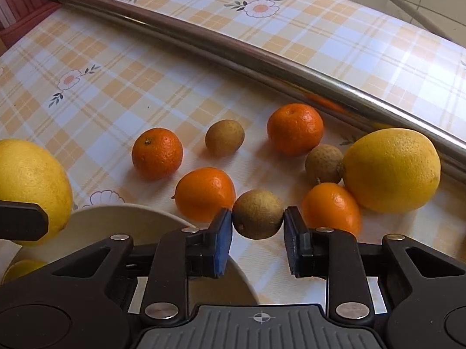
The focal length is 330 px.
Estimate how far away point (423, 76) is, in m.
0.279
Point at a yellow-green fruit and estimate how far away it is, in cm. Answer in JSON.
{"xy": [392, 168], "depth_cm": 17.5}
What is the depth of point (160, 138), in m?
0.220
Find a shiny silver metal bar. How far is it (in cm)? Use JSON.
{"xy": [360, 109], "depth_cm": 22.8}
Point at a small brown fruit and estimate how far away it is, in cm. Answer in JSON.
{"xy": [225, 135], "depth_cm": 23.1}
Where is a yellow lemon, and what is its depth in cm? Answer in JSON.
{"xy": [15, 170], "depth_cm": 12.8}
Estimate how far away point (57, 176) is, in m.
0.147
